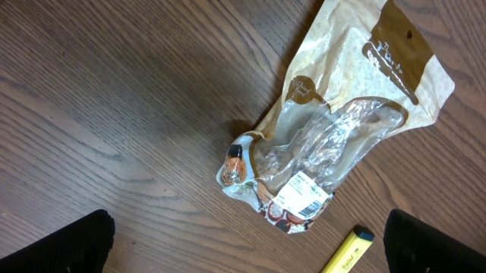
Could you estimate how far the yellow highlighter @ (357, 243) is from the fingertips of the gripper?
9.6 inches

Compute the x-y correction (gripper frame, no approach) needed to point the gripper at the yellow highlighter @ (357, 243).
right by 5.2 inches / down by 6.4 inches

